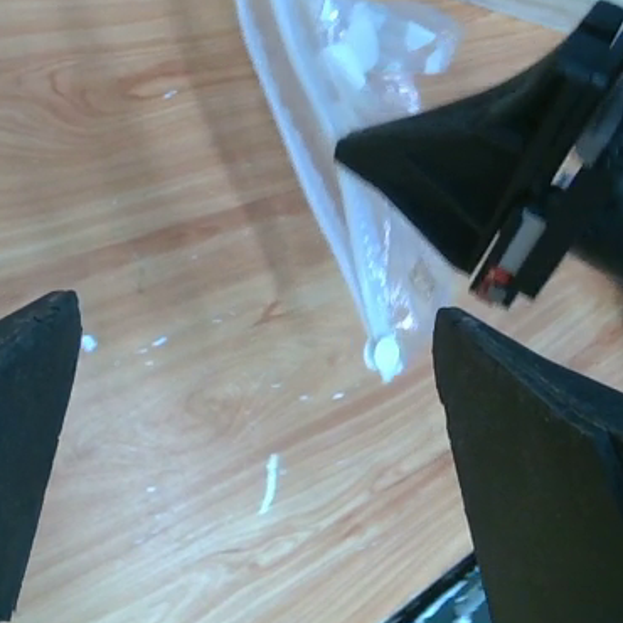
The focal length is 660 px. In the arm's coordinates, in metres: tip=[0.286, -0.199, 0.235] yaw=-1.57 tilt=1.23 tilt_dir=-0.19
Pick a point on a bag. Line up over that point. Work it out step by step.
Bag: pixel (335, 143)
Where the gripper would land: (50, 383)
Error right in the image ≈ 0.083 m
Error up in the image ≈ 0.099 m
Image right, in the arm's axes = (cos(yaw), sin(yaw)) = (cos(-1.57), sin(-1.57)) = (0.001, -1.000)
Image up, in the arm's axes = (-sin(yaw), cos(yaw)) = (1.000, 0.001)
Move = error right × image right + error up × image up = 0.083 × (0.001, -1.000) + 0.099 × (1.000, 0.001) = (0.099, -0.083) m
Target = tip + move = (0.286, -0.199) + (0.099, -0.083) = (0.385, -0.282) m
Distance to move = √(0.099² + (-0.083)²) = 0.129 m
Lined up already (within 0.02 m)? 0.129 ≥ 0.02, so no
